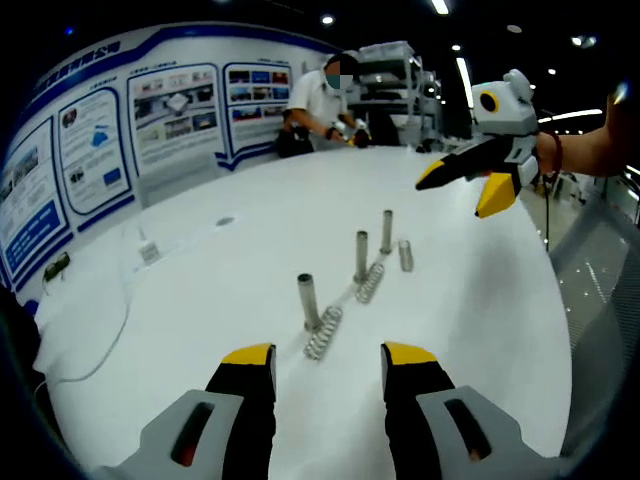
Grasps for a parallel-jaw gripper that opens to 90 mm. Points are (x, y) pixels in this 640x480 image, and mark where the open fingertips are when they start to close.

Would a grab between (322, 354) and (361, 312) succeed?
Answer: No

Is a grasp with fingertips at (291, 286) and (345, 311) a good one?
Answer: Yes

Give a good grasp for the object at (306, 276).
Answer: [[284, 328], [331, 287]]

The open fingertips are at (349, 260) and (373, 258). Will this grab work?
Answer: Yes

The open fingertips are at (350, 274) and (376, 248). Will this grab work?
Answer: Yes

